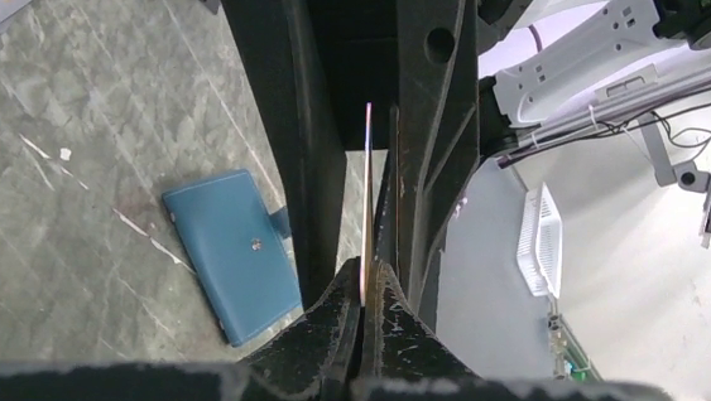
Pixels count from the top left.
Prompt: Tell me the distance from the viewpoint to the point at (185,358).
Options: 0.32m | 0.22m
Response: 0.32m

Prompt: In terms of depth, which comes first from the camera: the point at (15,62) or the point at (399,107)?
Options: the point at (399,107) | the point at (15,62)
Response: the point at (399,107)

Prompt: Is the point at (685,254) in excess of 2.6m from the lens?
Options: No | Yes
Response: No

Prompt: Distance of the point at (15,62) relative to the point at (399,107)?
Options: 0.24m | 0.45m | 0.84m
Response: 0.24m

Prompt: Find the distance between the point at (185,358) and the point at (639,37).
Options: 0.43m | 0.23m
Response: 0.43m

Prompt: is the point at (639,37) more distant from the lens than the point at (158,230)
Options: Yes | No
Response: Yes

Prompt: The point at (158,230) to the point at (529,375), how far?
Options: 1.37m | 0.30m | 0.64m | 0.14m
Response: 0.64m

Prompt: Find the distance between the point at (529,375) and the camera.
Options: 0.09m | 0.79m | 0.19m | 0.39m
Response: 0.79m

